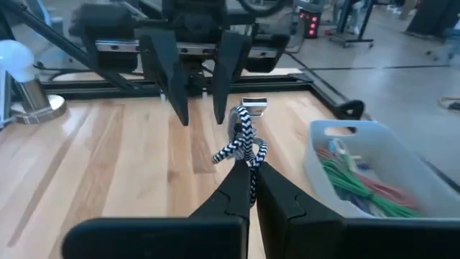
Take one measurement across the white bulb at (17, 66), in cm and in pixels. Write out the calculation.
True span ≈ 7.8 cm
Endpoints: (17, 42), (17, 81)
Span in the image = 81 - 42 = 39 px
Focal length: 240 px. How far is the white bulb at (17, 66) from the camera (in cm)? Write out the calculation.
Depth = focal length × true span / span in the image = 240 × 7.8 / 39 = 48.0 cm
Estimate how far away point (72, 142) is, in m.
0.46
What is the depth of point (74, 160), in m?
0.42
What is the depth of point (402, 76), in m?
3.58
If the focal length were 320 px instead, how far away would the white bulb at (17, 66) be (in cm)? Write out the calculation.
Depth = focal length × true span / span in the image = 320 × 7.8 / 39 = 64.0 cm
